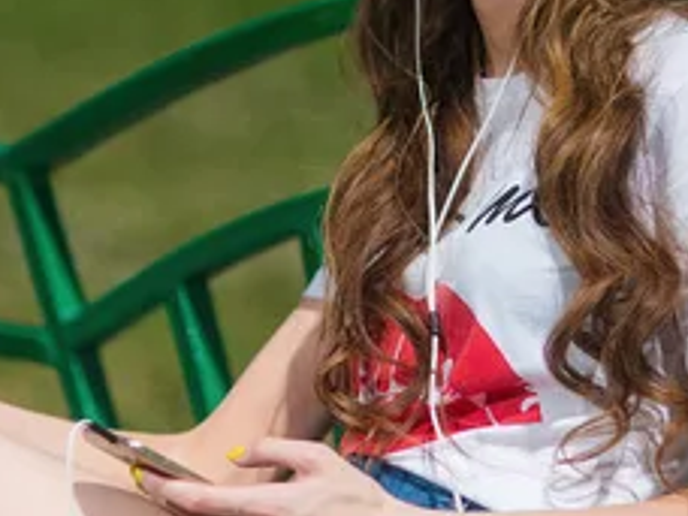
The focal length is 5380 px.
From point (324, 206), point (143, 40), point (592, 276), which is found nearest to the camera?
point (592, 276)

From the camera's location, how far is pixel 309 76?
1007 inches

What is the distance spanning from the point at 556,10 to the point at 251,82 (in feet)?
64.1

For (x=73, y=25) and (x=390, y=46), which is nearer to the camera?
(x=390, y=46)

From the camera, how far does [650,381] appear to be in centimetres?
569

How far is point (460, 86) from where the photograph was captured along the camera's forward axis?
6561 mm

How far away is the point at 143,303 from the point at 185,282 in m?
0.14

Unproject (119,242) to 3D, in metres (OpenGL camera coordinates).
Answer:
(-0.79, 0.05, -18.84)

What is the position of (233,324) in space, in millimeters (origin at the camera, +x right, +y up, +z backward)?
(-333, -201, -16286)

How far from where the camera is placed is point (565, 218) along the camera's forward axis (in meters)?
5.78

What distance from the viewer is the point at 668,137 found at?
5.74 m

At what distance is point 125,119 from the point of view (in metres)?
7.92

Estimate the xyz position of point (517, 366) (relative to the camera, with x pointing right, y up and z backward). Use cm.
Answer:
(19, -12, -590)

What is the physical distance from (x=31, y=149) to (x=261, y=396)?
147 centimetres

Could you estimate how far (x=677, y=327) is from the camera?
225 inches

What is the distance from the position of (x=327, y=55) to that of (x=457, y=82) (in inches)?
789

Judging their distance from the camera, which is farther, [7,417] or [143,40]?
[143,40]

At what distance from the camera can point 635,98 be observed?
5.79 m

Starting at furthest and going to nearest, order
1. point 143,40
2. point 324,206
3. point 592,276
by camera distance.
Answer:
point 143,40 > point 324,206 > point 592,276

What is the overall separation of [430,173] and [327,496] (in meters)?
0.77

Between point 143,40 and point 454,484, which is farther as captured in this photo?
point 143,40

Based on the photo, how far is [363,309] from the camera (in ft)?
20.6

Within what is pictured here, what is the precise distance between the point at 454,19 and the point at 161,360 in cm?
917
